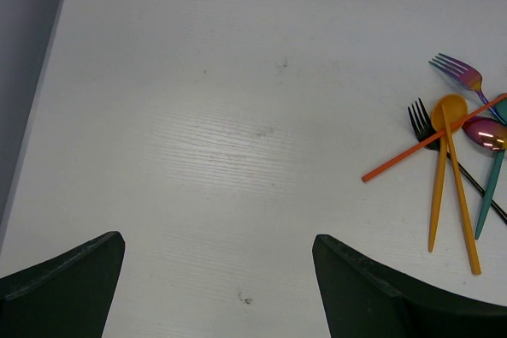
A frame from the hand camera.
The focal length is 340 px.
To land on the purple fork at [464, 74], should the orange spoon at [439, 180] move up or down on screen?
up
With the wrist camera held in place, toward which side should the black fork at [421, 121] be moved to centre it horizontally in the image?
left
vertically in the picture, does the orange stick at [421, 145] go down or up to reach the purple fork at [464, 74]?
up
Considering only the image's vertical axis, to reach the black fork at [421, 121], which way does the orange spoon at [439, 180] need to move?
up
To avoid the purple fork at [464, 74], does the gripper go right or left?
left
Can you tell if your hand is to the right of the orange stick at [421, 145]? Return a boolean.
false
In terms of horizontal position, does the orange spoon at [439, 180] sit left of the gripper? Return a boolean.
false
